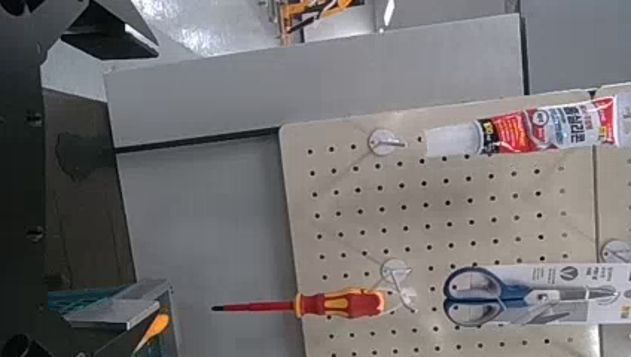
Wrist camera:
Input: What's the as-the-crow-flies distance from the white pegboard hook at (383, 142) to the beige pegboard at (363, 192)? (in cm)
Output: 7.1 centimetres
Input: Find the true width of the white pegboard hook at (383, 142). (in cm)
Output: 3.3 centimetres
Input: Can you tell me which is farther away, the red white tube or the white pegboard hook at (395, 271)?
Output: The white pegboard hook
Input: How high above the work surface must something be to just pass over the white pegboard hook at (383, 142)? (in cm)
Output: 3.4 centimetres
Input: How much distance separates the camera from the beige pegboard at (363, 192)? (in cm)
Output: 43.1 centimetres
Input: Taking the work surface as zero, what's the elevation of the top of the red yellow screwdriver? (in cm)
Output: 11.9 centimetres
